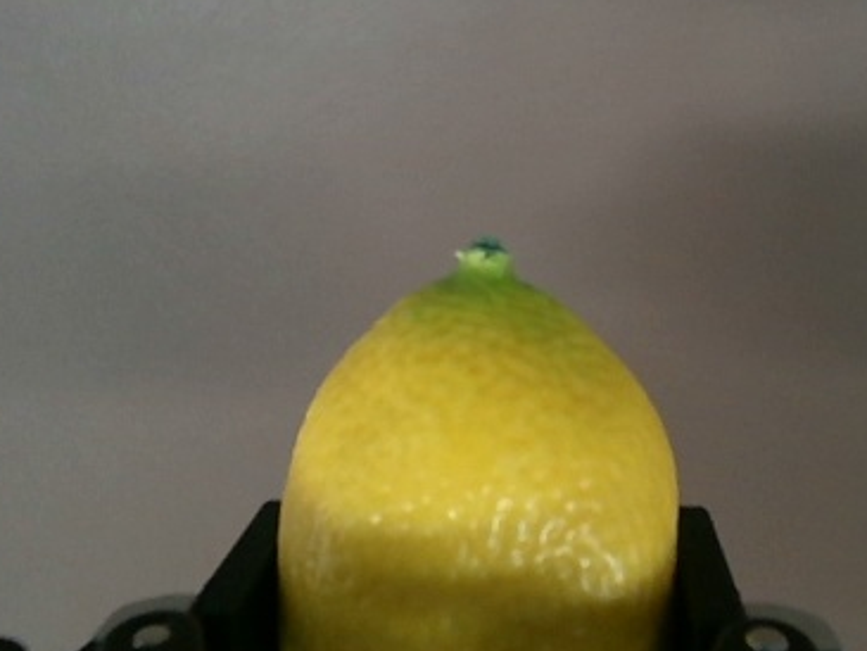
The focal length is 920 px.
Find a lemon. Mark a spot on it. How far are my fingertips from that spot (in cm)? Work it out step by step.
Where the fingertips would meet: at (484, 574), depth: about 16.4 cm
Lemon: at (478, 507), depth: about 11.6 cm
Ahead = object depth - fingertip depth = 11.6 - 16.4 = -4.8 cm
Right of the fingertips: about 0.2 cm
Down from the fingertips: about -2.7 cm
Straight-line distance = sqrt(ahead^2 + right^2 + down^2) = sqrt((-4.8)^2 + 0.2^2 + (-2.7)^2) = 5.5 cm
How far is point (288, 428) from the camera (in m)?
0.357
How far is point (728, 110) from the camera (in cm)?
31.1
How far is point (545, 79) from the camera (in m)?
0.313
